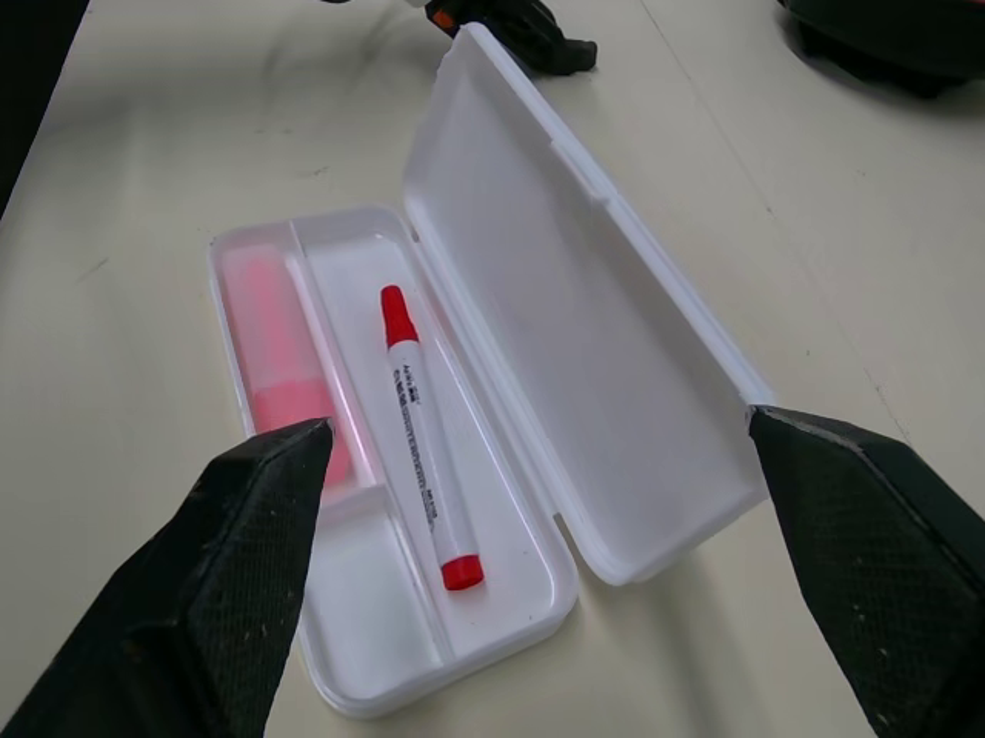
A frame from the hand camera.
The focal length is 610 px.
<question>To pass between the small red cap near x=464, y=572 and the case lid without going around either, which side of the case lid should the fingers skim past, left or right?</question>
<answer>Left.</answer>
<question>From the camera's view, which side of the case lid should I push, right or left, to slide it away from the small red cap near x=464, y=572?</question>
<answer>Left.</answer>
